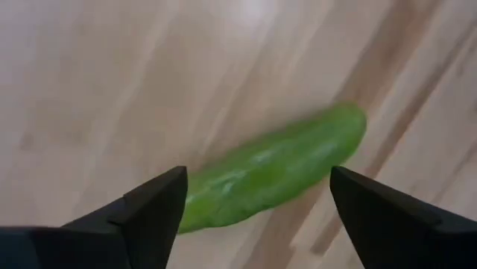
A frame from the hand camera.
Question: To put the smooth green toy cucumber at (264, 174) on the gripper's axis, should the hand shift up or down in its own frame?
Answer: Down

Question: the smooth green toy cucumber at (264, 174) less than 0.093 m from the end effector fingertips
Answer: Yes

